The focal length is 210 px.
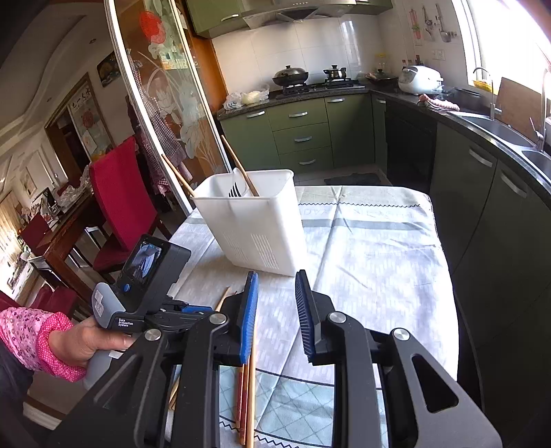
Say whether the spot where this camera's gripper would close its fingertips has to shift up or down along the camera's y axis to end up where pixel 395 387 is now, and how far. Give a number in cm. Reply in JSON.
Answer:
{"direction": "down", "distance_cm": 1.7}

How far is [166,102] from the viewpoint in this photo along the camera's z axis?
91.6 centimetres

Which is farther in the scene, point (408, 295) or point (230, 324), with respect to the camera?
point (408, 295)

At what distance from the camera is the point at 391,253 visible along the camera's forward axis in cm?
31.2

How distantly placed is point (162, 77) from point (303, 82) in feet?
3.884

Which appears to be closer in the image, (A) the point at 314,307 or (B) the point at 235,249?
(A) the point at 314,307

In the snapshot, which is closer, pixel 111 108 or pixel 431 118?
pixel 431 118

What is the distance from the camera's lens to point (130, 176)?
1005 mm

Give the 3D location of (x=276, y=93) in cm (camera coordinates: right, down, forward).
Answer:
(2.9, -124.8, 169.7)

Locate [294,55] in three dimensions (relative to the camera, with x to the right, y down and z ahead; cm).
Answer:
(20.5, -168.4, 156.3)

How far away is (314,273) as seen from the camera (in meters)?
0.328

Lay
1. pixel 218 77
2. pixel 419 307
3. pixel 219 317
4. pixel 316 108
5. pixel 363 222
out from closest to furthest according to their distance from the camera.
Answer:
pixel 219 317 < pixel 419 307 < pixel 363 222 < pixel 316 108 < pixel 218 77

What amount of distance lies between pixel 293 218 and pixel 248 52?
217.0 cm

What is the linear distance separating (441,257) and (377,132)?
156.7cm

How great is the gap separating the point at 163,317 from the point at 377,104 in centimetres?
172.4

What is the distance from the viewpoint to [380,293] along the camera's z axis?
0.268 metres

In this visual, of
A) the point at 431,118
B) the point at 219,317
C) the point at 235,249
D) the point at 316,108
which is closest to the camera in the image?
the point at 219,317

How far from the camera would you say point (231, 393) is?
210mm

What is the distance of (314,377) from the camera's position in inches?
8.17

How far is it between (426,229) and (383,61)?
2.191 metres

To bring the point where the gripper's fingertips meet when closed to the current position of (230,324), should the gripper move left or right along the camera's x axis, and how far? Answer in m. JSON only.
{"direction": "left", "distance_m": 0.018}

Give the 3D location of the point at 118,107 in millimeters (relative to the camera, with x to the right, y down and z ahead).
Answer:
(-2014, -1562, 1866)

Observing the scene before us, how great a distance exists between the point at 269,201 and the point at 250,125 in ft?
5.266

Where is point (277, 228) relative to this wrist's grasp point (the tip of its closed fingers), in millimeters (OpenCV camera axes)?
(3, -36, 131)

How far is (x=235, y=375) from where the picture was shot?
0.753 ft

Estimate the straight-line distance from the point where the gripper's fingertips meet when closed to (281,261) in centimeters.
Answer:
18.3

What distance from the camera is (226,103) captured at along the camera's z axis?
65.74 inches
